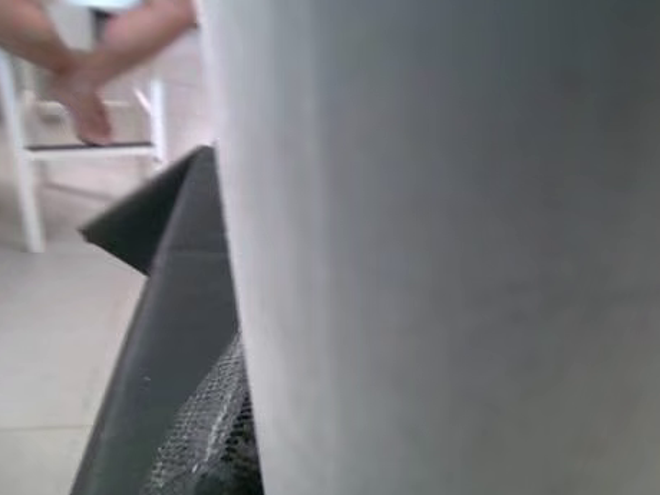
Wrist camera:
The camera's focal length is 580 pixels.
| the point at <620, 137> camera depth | 4.3 centimeters |
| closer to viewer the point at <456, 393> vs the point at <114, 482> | The point at <456, 393> |
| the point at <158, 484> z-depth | 6.4 centimeters |
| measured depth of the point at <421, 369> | 5.4 centimeters |
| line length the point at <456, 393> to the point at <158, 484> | 3.3 centimeters |
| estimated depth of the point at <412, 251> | 5.0 centimeters |
